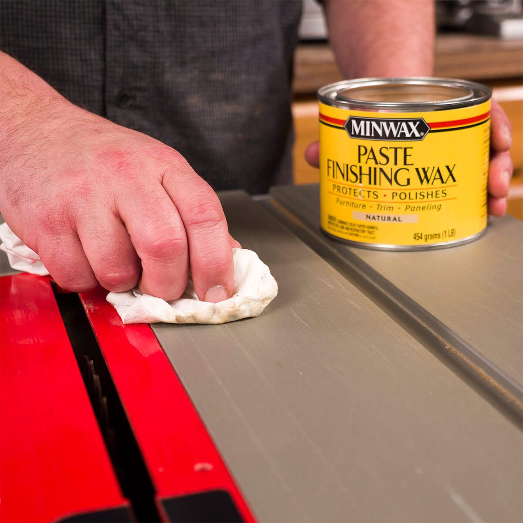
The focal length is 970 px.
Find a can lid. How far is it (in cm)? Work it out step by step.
Pixel: (404, 94)
Opposite edges: (318, 94), (490, 94)
Span in the image = 490 - 318 = 172 px
True span ≈ 11.4 cm
Depth = focal length × true span / span in the image = 970 × 11.4 / 172 = 64.3 cm
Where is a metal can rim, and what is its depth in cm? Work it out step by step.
Pixel: (405, 106)
Opposite edges: (317, 95), (491, 93)
Span in the image = √((491 - 317)² + (95 - 93)²) = 174 px
True span ≈ 10.6 cm
Depth = focal length × true span / span in the image = 970 × 10.6 / 174 = 59.1 cm
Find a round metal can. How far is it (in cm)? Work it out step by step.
Pixel: (403, 162)
Opposite edges: (355, 245), (454, 80)
Span in the image = √((454 - 355)² + (245 - 80)²) = 192 px
True span ≈ 11.6 cm
Depth = focal length × true span / span in the image = 970 × 11.6 / 192 = 58.6 cm
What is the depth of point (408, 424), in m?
0.440
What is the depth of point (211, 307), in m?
0.516
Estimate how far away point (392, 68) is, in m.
0.795
